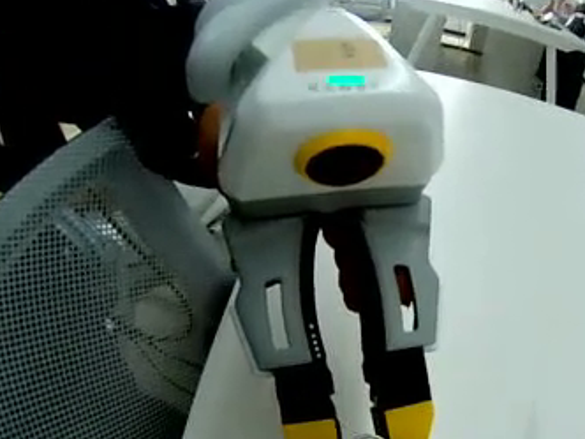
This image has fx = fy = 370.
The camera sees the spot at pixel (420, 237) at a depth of fourteen centimetres.
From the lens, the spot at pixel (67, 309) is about twenty centimetres away.
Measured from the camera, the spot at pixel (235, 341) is twenty-seven centimetres away.
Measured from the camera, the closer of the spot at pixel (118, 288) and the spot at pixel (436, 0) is the spot at pixel (118, 288).
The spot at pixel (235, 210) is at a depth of fourteen centimetres.
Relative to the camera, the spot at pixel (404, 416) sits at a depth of twelve centimetres.
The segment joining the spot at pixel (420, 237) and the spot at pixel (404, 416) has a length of seven centimetres.
